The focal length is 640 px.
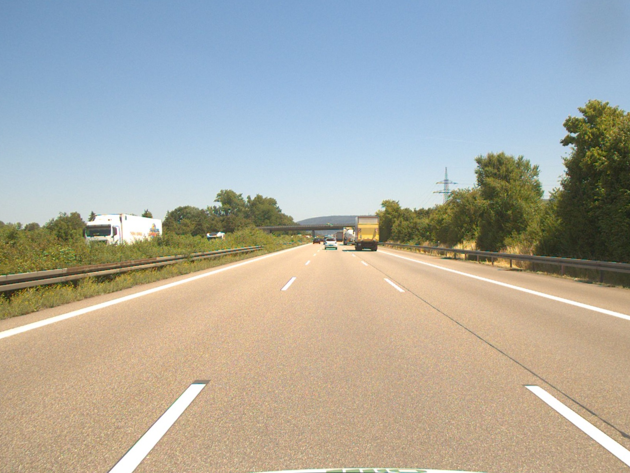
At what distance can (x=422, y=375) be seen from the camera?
713 cm

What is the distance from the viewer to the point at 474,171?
49.9 metres

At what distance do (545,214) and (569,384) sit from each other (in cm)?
3560

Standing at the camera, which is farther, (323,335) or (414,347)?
(323,335)

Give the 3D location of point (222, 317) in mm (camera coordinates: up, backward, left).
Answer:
(-1476, -12310, 1778)

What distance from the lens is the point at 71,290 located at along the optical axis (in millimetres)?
15038

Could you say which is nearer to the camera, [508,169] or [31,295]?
[31,295]

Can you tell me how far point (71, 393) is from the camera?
20.7 ft

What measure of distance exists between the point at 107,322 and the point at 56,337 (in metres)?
1.75

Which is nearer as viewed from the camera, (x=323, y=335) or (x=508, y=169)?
(x=323, y=335)

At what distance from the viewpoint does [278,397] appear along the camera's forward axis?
6.13 metres

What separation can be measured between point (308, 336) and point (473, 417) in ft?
15.6

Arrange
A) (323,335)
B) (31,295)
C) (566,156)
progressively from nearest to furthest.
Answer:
(323,335) → (31,295) → (566,156)

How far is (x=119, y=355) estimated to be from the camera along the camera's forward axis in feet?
27.4

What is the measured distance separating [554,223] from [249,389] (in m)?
33.4

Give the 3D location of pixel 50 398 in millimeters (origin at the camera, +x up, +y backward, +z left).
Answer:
(-1450, -6094, 2480)

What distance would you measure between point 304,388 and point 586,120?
29177 millimetres

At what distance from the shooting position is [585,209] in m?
30.9

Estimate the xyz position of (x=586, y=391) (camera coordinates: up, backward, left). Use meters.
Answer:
(-1.50, -6.34, -2.75)

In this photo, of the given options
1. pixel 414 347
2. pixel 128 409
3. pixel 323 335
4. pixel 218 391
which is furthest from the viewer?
pixel 323 335

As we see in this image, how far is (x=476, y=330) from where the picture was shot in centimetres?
1057

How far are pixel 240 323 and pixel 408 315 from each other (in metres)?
3.39

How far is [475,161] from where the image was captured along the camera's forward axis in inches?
1966
